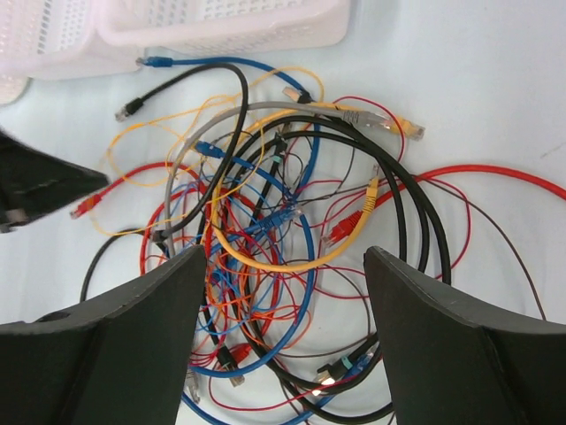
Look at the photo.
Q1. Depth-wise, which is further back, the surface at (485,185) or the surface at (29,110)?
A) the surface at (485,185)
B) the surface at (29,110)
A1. B) the surface at (29,110)

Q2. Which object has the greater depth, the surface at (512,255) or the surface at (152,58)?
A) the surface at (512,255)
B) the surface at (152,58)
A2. B) the surface at (152,58)

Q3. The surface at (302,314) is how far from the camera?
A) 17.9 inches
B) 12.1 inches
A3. B) 12.1 inches

